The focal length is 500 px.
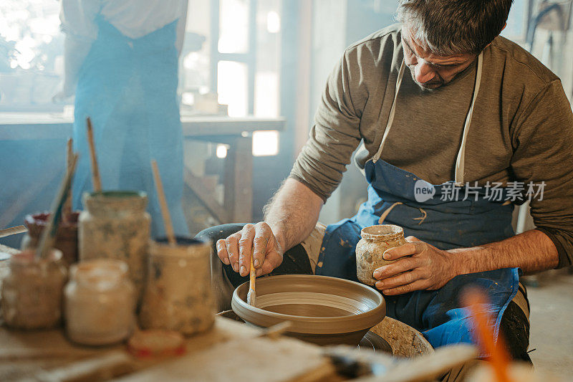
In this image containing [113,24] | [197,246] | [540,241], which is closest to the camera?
[197,246]

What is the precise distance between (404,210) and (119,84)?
5.04 feet

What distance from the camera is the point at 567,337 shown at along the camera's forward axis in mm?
2604

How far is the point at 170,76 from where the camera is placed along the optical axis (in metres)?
2.63

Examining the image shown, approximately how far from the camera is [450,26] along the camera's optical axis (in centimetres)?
134

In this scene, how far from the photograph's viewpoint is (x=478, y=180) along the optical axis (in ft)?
5.54

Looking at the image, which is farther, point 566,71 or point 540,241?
point 566,71

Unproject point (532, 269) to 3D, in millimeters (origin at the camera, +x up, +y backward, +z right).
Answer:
(-251, -1600, 784)

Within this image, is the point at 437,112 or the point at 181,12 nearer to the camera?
the point at 437,112

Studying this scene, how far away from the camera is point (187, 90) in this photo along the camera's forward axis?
3779 millimetres

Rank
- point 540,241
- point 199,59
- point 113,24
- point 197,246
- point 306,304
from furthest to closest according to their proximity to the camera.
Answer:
point 199,59 → point 113,24 → point 540,241 → point 306,304 → point 197,246

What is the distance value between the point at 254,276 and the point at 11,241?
2.26 m

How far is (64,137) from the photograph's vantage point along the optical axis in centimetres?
264

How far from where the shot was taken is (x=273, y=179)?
482 cm

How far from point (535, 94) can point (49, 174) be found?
252 centimetres

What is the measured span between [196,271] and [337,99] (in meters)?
1.25

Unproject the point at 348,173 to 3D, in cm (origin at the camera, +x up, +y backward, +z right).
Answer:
(15, -424, 52)

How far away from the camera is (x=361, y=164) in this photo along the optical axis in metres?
1.91

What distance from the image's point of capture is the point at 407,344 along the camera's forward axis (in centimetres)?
129

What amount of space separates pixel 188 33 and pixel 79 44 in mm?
1393

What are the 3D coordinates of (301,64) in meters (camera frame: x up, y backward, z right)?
(1.17, -4.63, 0.14)

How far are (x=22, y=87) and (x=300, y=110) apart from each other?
8.05ft

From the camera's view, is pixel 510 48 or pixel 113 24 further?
pixel 113 24
